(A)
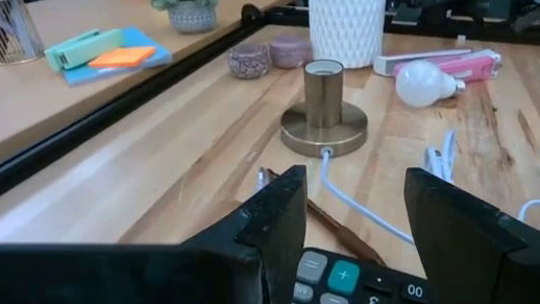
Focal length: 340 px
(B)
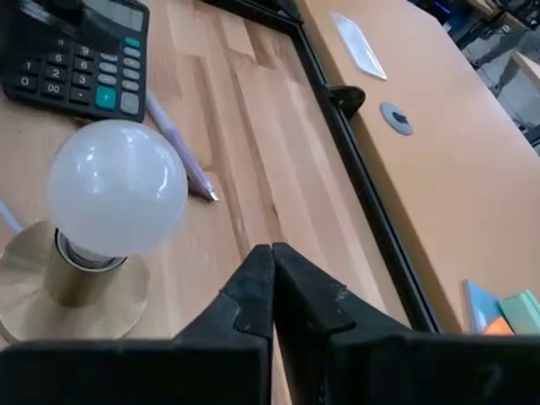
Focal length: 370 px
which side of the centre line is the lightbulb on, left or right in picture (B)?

left

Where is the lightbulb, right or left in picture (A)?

right

